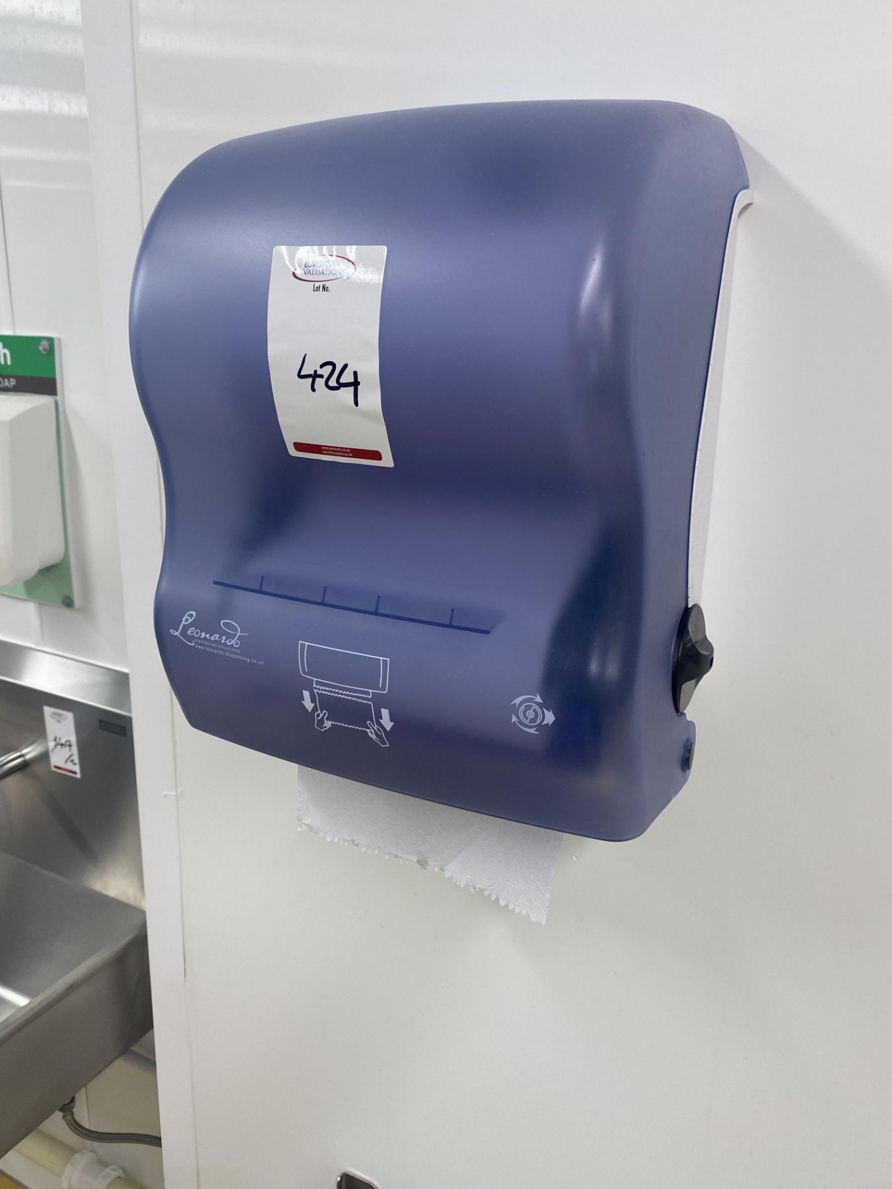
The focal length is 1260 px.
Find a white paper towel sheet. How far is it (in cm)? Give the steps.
Location: (435, 837)
Edges: (297, 792), (552, 877)
Size in the image = √((552 − 297)² + (877 − 792)²) = 269 px
Actual size ≈ 17.1 cm
Distance from the camera = focal length × actual size ÷ size in the image = 1260 × 17.1 ÷ 269 = 80.1 cm
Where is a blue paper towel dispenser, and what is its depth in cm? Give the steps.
Location: (446, 446)
Edges: (440, 113), (452, 802)
Size in the image = √((452 − 440)² + (802 − 113)²) = 689 px
Actual size ≈ 36.3 cm
Distance from the camera = focal length × actual size ÷ size in the image = 1260 × 36.3 ÷ 689 = 66.4 cm
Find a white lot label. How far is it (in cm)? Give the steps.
Location: (328, 351)
Edges: (316, 246), (336, 461)
Size in the image = √((336 − 316)² + (461 − 246)²) = 216 px
Actual size ≈ 11.3 cm
Distance from the camera = focal length × actual size ÷ size in the image = 1260 × 11.3 ÷ 216 = 65.9 cm
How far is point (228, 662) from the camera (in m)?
0.743
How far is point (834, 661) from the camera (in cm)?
70.7
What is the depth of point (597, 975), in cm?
81.9
